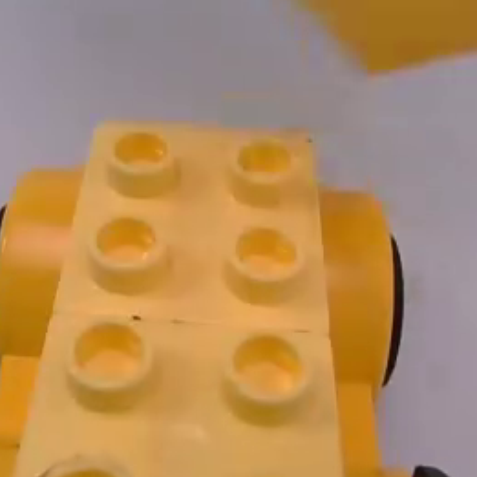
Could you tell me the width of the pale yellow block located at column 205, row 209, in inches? 1.2 inches or so.
